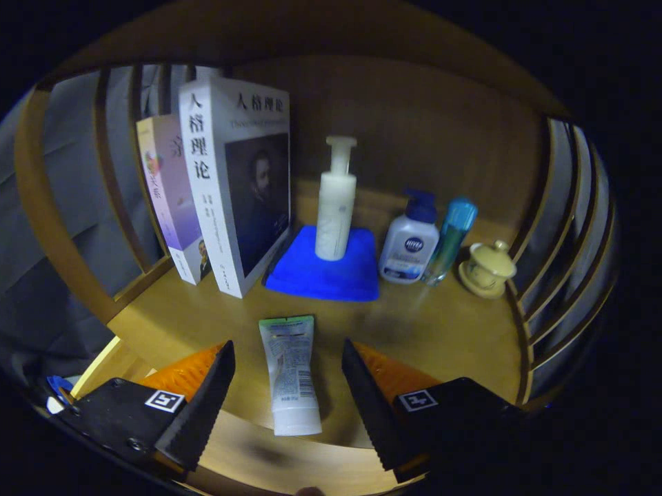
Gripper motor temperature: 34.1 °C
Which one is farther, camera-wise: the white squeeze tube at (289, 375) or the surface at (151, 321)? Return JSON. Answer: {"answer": "surface at (151, 321)"}
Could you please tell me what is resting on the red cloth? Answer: The cloth is blue; a pump bottle is on it.
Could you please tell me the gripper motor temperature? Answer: 34.1 °C
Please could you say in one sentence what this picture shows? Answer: A gripper reaches toward a wooden shelf holding books, toiletry bottles, a squeeze tube and a small lidded cup.
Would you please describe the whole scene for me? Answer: A wooden shelf with slatted sides holds two upright books on the left, a pump bottle on a folded cloth in the middle, and two more bottles and a small lidded cup on the right. A squeeze tube lies near the front, between the two black and orange jaws of a gripper. The edges of the view are dark and curved, as with a fisheye lens.
